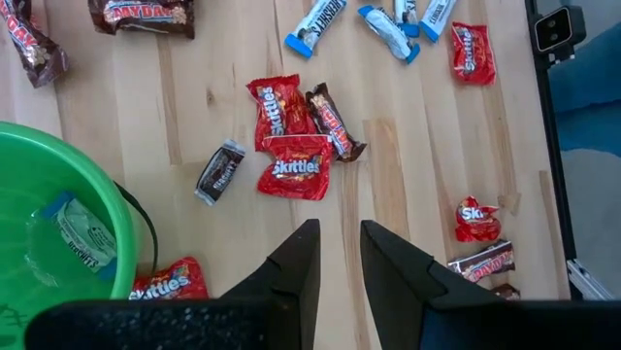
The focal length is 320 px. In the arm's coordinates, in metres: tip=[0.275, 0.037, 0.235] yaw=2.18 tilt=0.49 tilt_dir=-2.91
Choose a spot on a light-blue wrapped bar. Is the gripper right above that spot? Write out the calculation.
Light-blue wrapped bar: pixel (75, 233)
Where the gripper would land: (280, 218)
Offset right in the image ≈ -0.188 m
Offset up in the image ≈ -0.013 m
Image right, in the arm's axes = (cos(yaw), sin(yaw)) = (cos(2.18), sin(2.18)) = (-0.572, 0.820)
Image up, in the arm's axes = (-sin(yaw), cos(yaw)) = (-0.820, -0.572)
Move = offset right × image right + offset up × image up = -0.188 × (-0.572, 0.820) + (-0.013) × (-0.820, -0.572) = (0.118, -0.147) m
Target = tip + move = (0.275, 0.037) + (0.118, -0.147) = (0.393, -0.110) m
Distance to move = √(0.118² + (-0.147)²) = 0.189 m
Lined up (within 0.02 m)? 0.189 ≥ 0.02, so no
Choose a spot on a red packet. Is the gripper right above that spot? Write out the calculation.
Red packet: pixel (166, 282)
Where the gripper would land: (280, 218)
Offset right in the image ≈ -0.113 m
Offset up in the image ≈ -0.062 m
Image right, in the arm's axes = (cos(yaw), sin(yaw)) = (cos(2.18), sin(2.18)) = (-0.572, 0.820)
Image up, in the arm's axes = (-sin(yaw), cos(yaw)) = (-0.820, -0.572)
Move = offset right × image right + offset up × image up = -0.113 × (-0.572, 0.820) + (-0.062) × (-0.820, -0.572) = (0.115, -0.057) m
Target = tip + move = (0.275, 0.037) + (0.115, -0.057) = (0.390, -0.020) m
Distance to move = √(0.115² + (-0.057)²) = 0.128 m
Lined up (within 0.02 m)? 0.128 ≥ 0.02, so no
